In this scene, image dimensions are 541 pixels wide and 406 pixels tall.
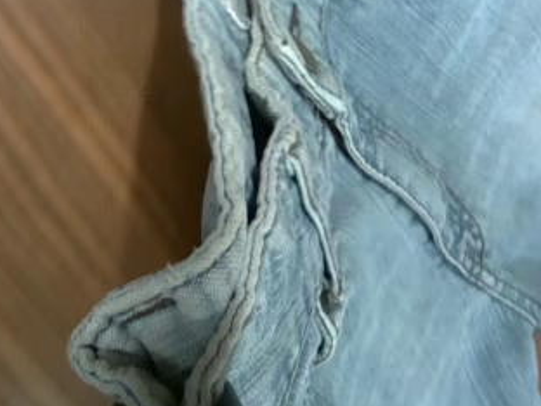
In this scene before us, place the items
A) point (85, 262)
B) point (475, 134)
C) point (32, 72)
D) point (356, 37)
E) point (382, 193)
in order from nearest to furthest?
point (32, 72), point (85, 262), point (356, 37), point (382, 193), point (475, 134)

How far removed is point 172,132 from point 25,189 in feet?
0.199

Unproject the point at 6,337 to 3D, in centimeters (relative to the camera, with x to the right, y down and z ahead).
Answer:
(-10.1, 5.1, 20.2)

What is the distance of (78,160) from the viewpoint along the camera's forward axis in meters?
0.201

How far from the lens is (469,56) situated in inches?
11.37

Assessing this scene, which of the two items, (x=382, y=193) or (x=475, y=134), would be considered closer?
(x=382, y=193)

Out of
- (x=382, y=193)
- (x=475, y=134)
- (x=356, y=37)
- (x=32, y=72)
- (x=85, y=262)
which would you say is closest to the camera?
(x=32, y=72)

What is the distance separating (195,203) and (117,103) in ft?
0.175

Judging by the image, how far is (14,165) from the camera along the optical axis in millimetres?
189

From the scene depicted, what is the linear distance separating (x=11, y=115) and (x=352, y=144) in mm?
144

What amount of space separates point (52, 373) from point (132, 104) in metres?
0.112

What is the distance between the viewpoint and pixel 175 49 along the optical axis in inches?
8.37

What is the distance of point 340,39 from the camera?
0.246 metres

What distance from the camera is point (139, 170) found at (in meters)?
0.216

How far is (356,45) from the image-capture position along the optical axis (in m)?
0.252

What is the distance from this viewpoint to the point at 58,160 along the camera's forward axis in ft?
0.647

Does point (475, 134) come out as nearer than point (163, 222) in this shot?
No

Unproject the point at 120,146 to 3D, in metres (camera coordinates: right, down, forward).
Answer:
(-0.057, -0.022, 0.209)

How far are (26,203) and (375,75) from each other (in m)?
0.160

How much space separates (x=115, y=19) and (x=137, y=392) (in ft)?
0.500

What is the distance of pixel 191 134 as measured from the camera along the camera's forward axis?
0.224 m

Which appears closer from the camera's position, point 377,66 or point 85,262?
point 85,262

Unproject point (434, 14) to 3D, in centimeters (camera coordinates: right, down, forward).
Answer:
(7.4, -8.6, 27.2)
